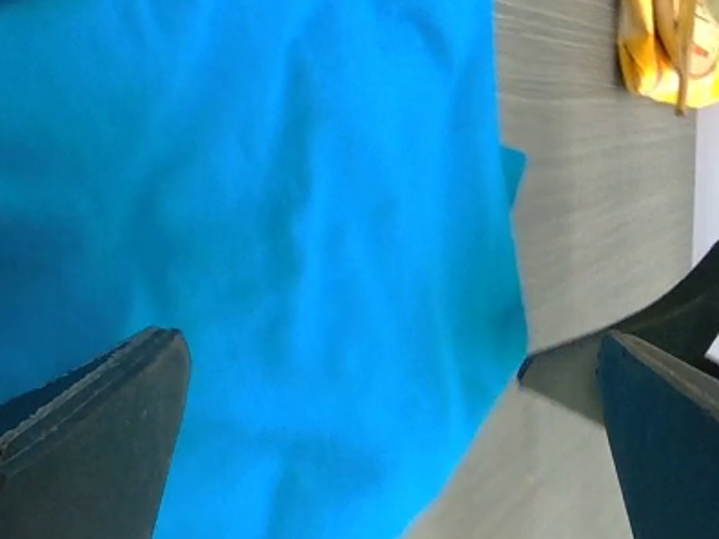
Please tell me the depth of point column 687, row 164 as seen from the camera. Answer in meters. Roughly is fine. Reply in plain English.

From where the picture was taken, point column 687, row 164 is about 0.63 m away.

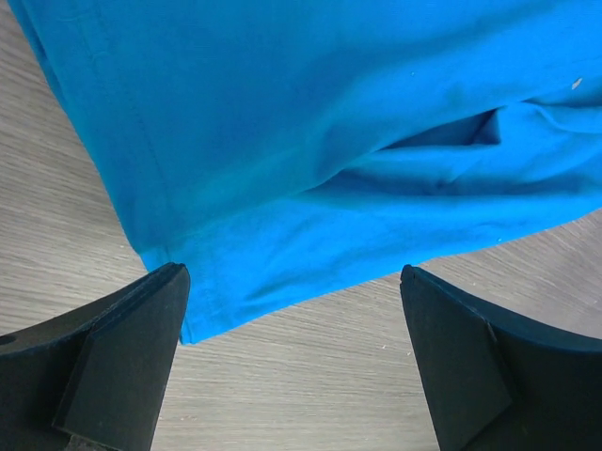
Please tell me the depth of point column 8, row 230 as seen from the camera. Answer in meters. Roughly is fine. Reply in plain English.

From where the picture was taken, point column 8, row 230 is about 0.14 m away.

